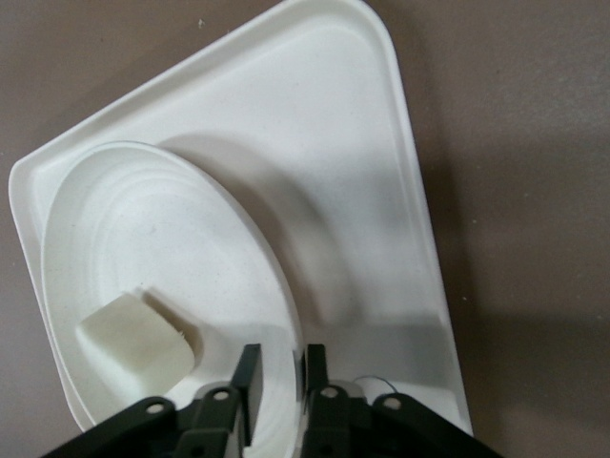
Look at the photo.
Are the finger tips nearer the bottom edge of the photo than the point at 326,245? yes
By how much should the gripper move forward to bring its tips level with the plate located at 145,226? roughly 47 millimetres
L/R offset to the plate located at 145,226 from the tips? 78 millimetres to the left
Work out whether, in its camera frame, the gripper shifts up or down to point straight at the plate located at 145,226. up
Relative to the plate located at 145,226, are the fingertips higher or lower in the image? lower
